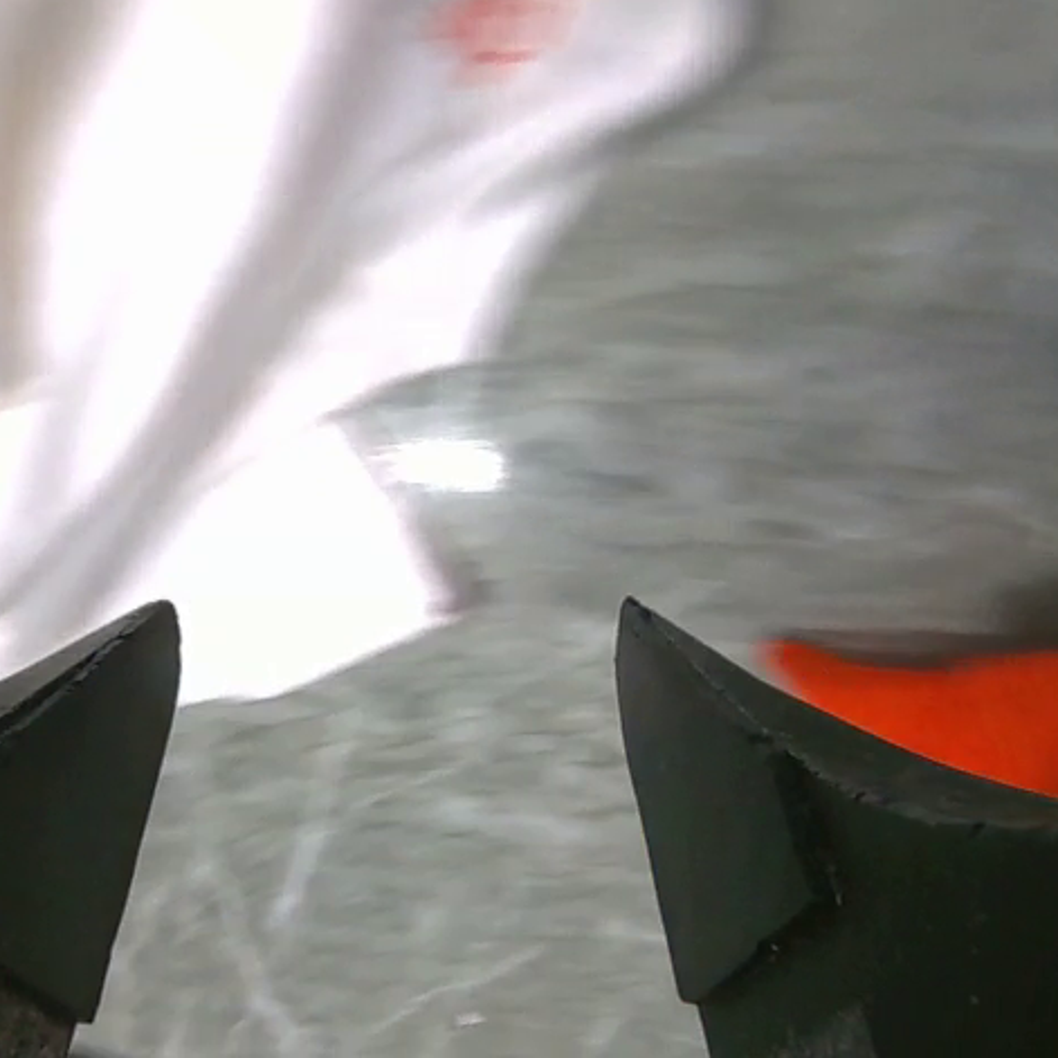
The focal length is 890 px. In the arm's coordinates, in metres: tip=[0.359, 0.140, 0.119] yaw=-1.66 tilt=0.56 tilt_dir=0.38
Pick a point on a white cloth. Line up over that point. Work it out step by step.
White cloth: at (169, 214)
Going straight down, the gripper lands at: (515, 441)
Error right in the image ≈ -0.079 m
Error up in the image ≈ 0.061 m
Image right, in the arm's axes = (cos(yaw), sin(yaw)) = (cos(-1.66), sin(-1.66)) = (-0.089, -0.996)
Image up, in the arm's axes = (-sin(yaw), cos(yaw)) = (0.996, -0.089)
Move = error right * image right + error up * image up = -0.079 * (-0.089, -0.996) + 0.061 * (0.996, -0.089) = (0.068, 0.073) m
Goal = tip + move = (0.359, 0.140) + (0.068, 0.073) = (0.427, 0.213) m
Distance to move = sqrt(0.068^2 + 0.073^2) = 0.100 m
Lined up before the move (within 0.02 m)? 0.100 >= 0.02, so no
